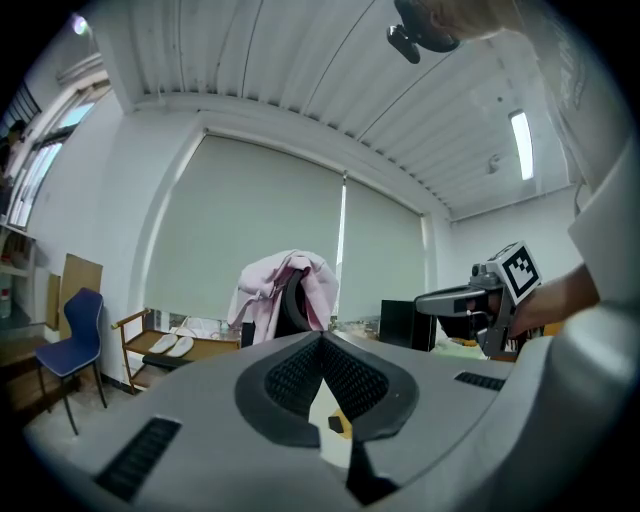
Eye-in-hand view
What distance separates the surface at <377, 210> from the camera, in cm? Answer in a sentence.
The distance from the camera to the surface at <377, 210> is 201.3 centimeters.
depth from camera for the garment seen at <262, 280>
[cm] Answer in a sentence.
Along the camera's viewing axis, the garment seen at <262, 280> is 40.1 centimeters out.
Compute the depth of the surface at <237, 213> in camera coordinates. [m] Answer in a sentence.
From where the picture was taken, the surface at <237, 213> is about 1.262 meters away.
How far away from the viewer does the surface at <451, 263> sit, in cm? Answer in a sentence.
The surface at <451, 263> lies at roughly 251.2 centimeters from the camera.
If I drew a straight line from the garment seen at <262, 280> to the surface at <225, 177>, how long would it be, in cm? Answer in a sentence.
The distance separating the garment seen at <262, 280> and the surface at <225, 177> is roughly 142.6 centimeters.
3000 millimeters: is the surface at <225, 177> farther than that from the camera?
no
